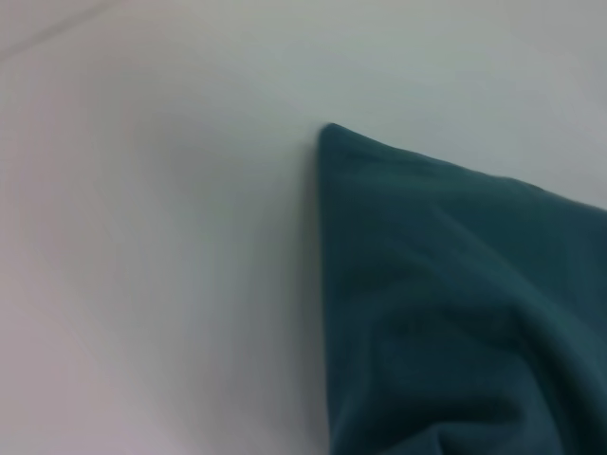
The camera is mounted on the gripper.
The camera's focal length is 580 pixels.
depth from camera for pixel (114, 161)
Round it.
Answer:
11 inches
need distance pixel (293, 246) to pixel (29, 241)
Round it.
Answer:
5 inches
What's the camera depth reading for pixel (424, 179)? Round it.
Answer:
12 inches
How much distance separates the camera from pixel (31, 165)? Round it.
Answer:
11 inches
Which is closer to where the photo was taken from, pixel (52, 375) or pixel (293, 246)?
Answer:
pixel (52, 375)
